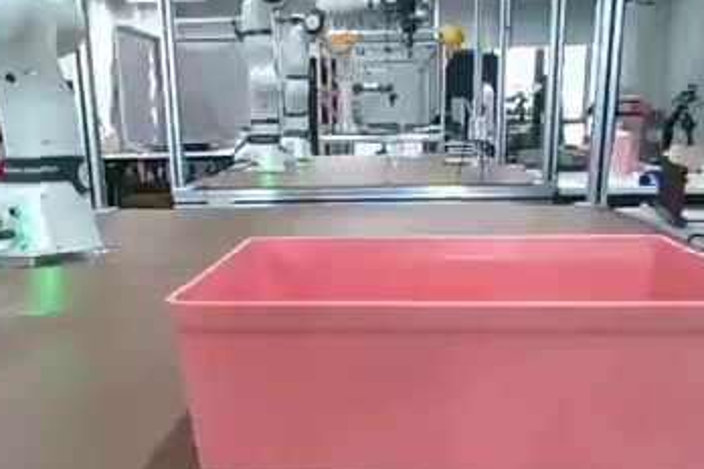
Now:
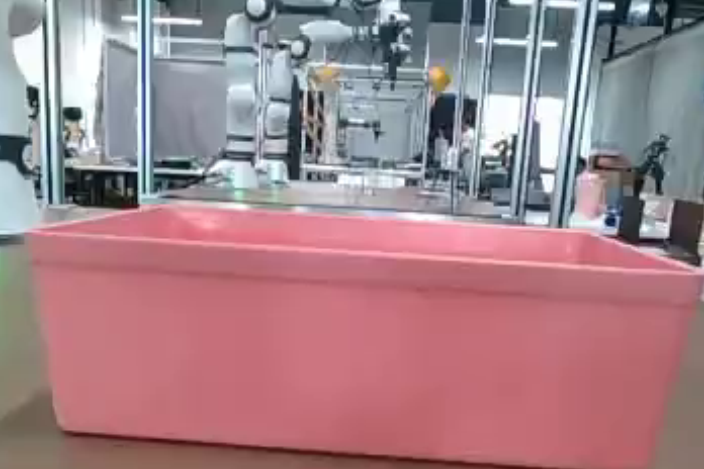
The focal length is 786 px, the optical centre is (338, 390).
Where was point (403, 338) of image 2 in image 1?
[519, 377]
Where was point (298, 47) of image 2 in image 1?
[313, 21]
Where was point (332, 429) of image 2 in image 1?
[455, 461]
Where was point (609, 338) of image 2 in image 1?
out of view
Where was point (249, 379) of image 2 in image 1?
[377, 421]
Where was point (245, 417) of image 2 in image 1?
[374, 455]
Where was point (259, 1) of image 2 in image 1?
out of view
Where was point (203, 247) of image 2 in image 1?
[332, 308]
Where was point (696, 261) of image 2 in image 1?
out of view
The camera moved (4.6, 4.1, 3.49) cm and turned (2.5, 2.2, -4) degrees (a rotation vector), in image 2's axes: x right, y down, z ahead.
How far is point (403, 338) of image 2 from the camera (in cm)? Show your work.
In image 1: (519, 377)
Lens distortion: small
With the camera's turn undone = (519, 377) rotated by (-2.5, -2.2, 4) degrees = (487, 423)
Parallax in y = 423 - 338 = 85 px
Pixels from centre = 423 - 390 = 33 px
Depth = (focal length * move down - pixels from centre * move ahead) / parallax = (786 * 4.1 - 33 * 3.49) / 85 = (3222.6 - 115.17) / 85 = 3107.43 / 85 = 36.6 cm
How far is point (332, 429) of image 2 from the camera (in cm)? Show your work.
In image 1: (455, 461)
Lens distortion: small
With the camera's turn undone = (455, 461) rotated by (-2.5, -2.2, 4) degrees = (418, 502)
Parallax in x = 418 - 332 = 86 px
Pixels from centre = 418 - 338 = 80 px
Depth = (focal length * move right - pixels from centre * move ahead) / parallax = (786 * 4.6 - 80 * 3.49) / 86 = (3615.6 - 279.2) / 86 = 3336.4 / 86 = 38.8 cm
